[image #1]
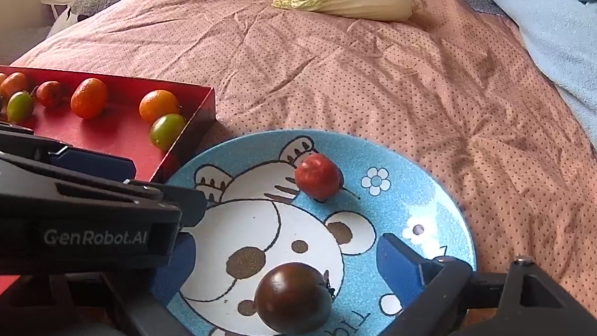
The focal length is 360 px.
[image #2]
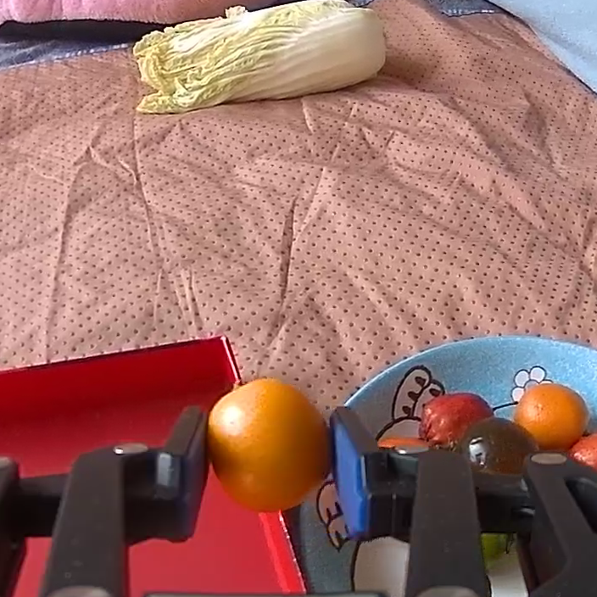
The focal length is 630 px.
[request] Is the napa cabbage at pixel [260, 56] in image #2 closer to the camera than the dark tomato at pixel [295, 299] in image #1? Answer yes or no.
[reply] no
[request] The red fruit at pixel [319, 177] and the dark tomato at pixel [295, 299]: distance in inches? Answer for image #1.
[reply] roughly 3.9 inches
